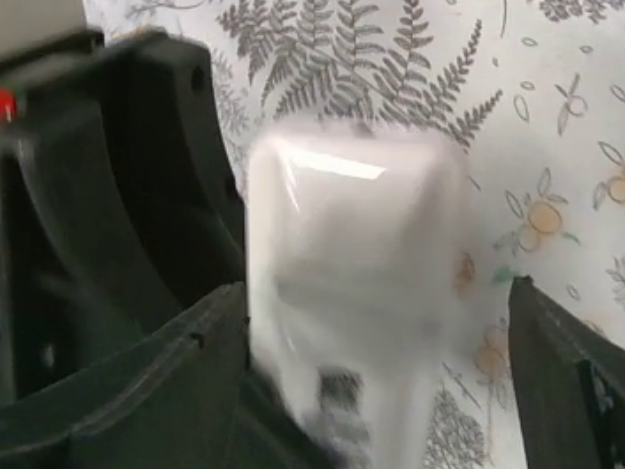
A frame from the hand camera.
pixel (147,62) depth estimate - 175 millimeters.
estimated depth of pixel (183,140) - 182 millimeters.
farther from lens, pixel (20,34) or pixel (581,160) - Pixel (581,160).
pixel (535,236) z-depth - 247 millimeters.
3D dist pixel (20,34) to pixel (266,167) - 61 millimeters.
pixel (266,167) depth value - 148 millimeters.
